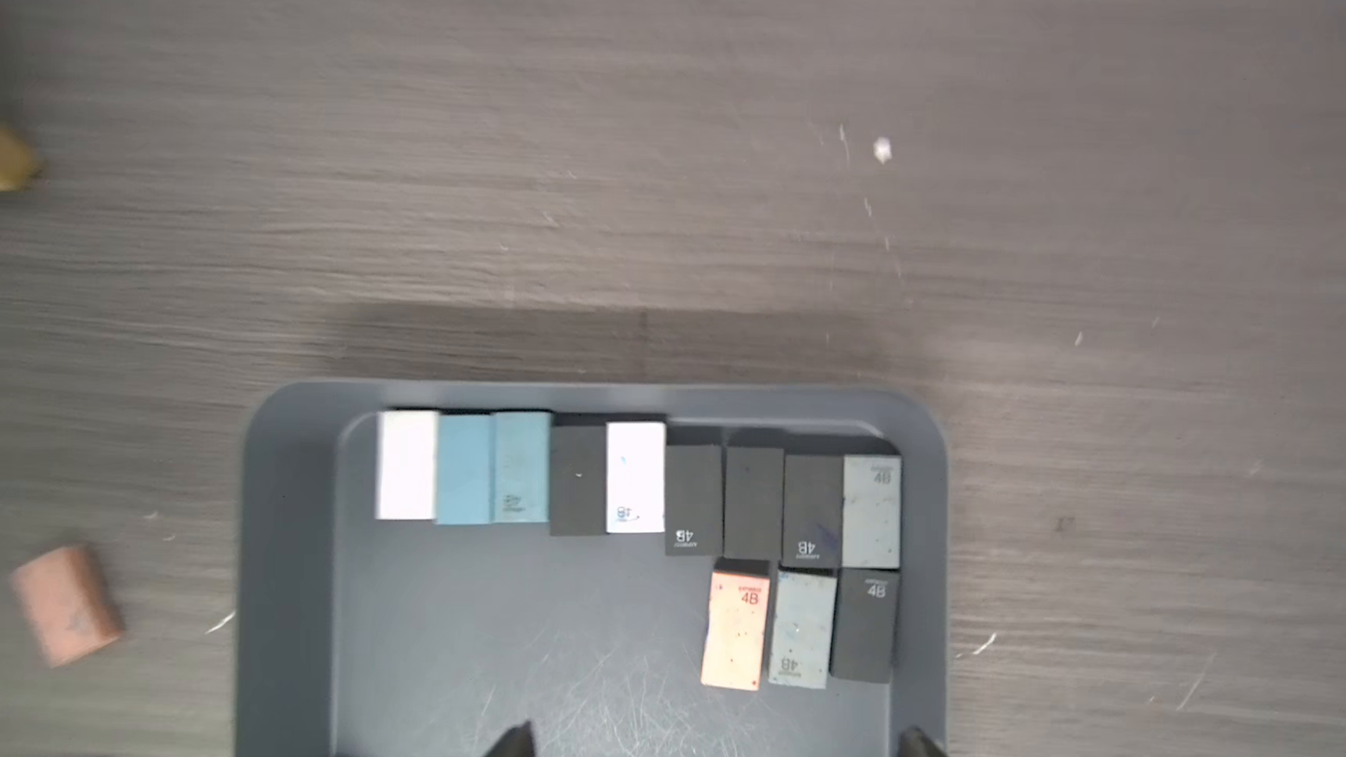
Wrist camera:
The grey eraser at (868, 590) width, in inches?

Approximately 1.0 in.

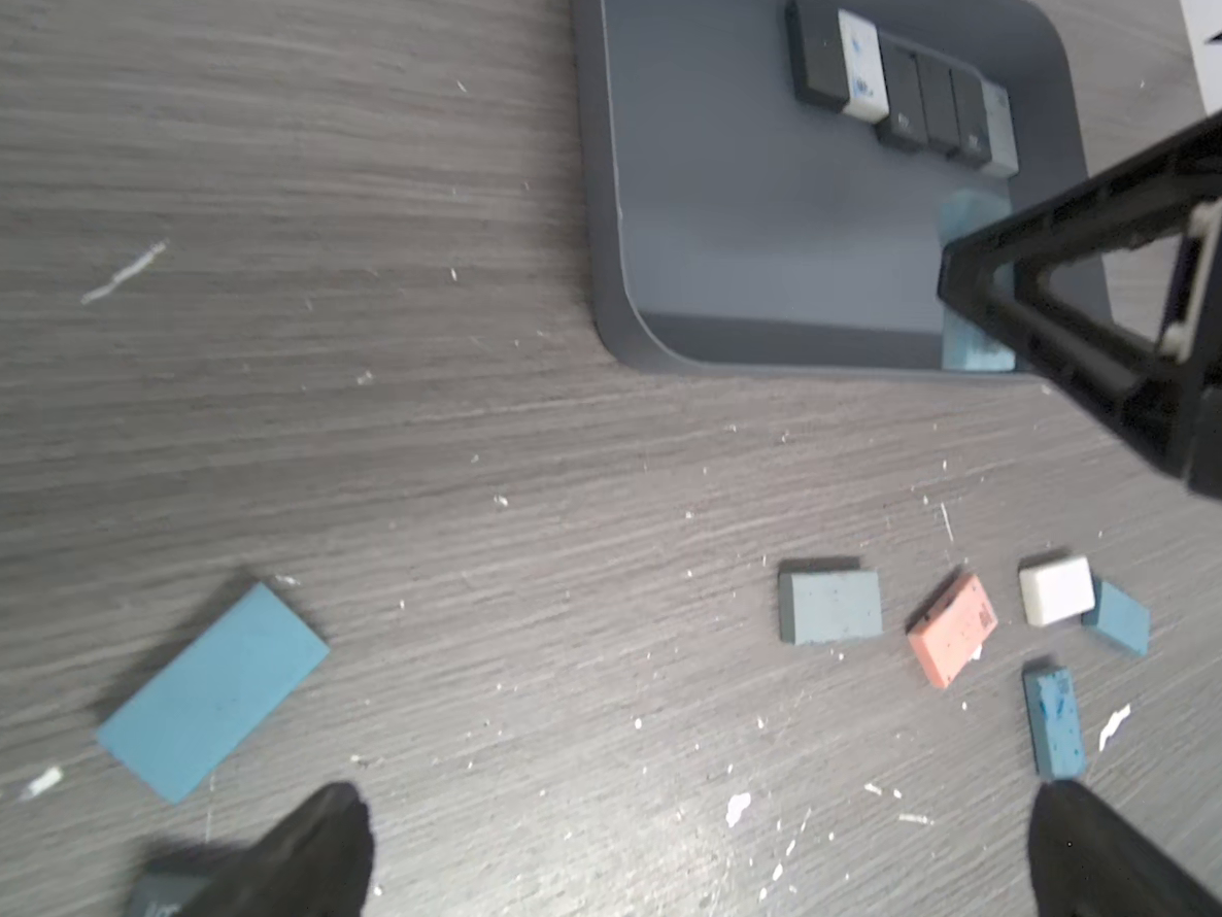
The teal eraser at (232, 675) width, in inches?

Approximately 1.0 in.

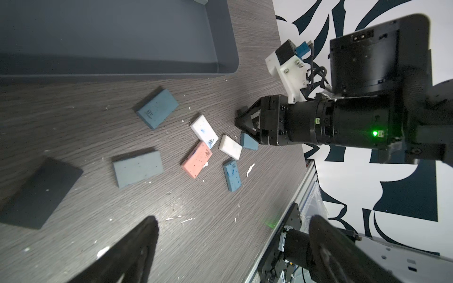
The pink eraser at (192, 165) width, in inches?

Approximately 1.0 in.

